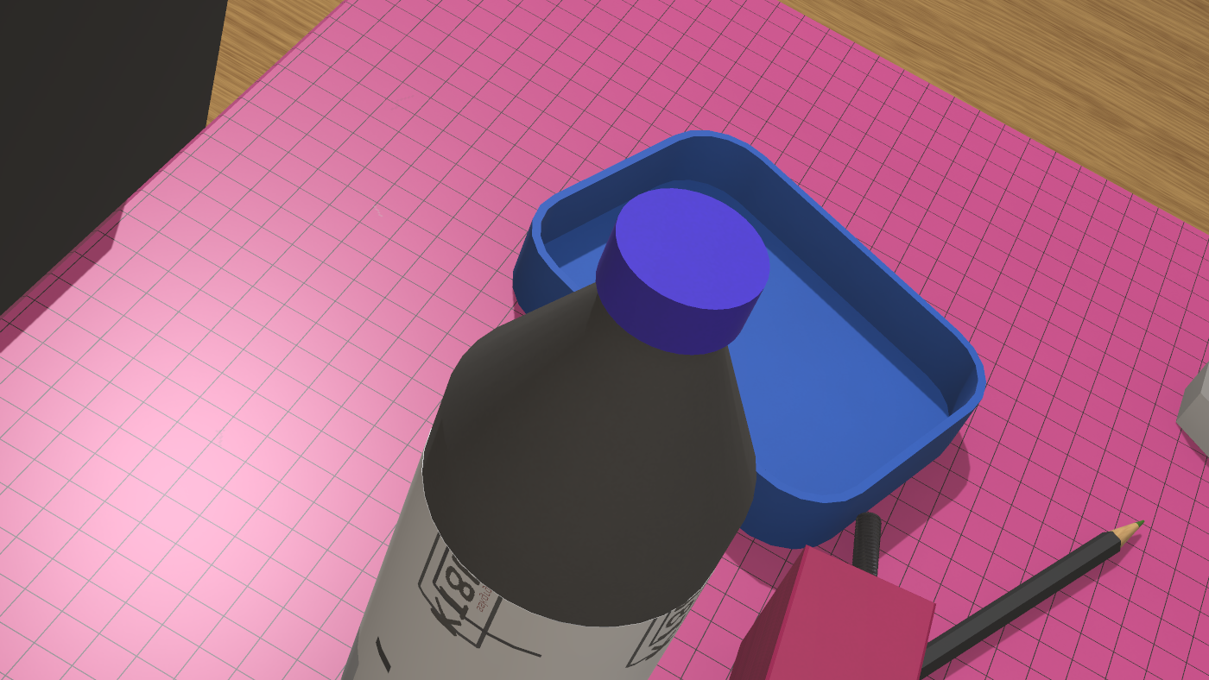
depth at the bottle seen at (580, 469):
0.345 meters
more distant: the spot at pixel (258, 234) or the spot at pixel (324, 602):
the spot at pixel (258, 234)
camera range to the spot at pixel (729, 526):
0.366 meters
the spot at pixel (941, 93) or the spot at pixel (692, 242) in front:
the spot at pixel (692, 242)
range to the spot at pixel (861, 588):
0.476 meters
